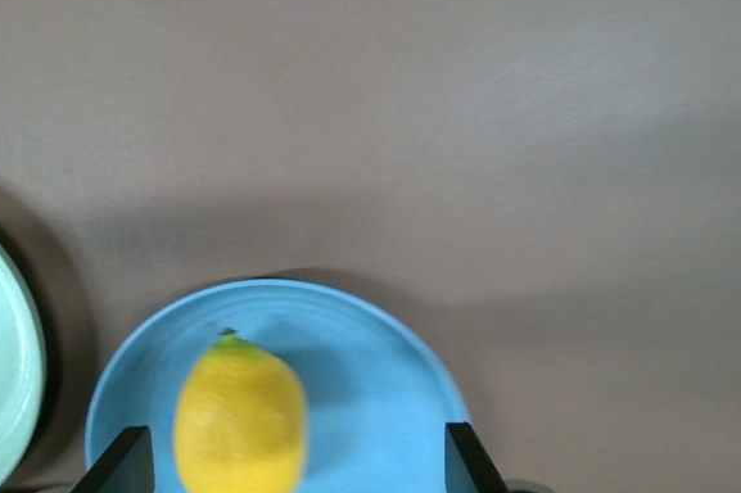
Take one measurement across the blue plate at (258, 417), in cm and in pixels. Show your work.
Physical size ≈ 19.1 cm
Opposite edges: (89, 417), (468, 417)
Apparent size = 468 − 89 = 379 px
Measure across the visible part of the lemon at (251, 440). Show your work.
Physical size ≈ 6.5 cm
Opposite edges: (179, 397), (302, 471)
Apparent size = √((302 − 179)² + (471 − 397)²) = 144 px
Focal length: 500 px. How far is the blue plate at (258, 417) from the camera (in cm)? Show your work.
Depth = focal length × physical size / apparent size = 500 × 19.1 / 379 = 25.2 cm
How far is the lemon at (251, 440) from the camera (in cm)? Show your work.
Depth = focal length × physical size / apparent size = 500 × 6.5 / 144 = 22.6 cm
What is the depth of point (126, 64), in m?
0.246
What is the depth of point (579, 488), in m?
0.271
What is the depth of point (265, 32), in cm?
24.0
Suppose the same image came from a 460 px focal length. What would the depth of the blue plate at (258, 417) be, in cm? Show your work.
Depth = focal length × physical size / apparent size = 460 × 19.1 / 379 = 23.2 cm
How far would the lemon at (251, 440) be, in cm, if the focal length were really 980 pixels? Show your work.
Depth = focal length × physical size / apparent size = 980 × 6.5 / 144 = 44.2 cm
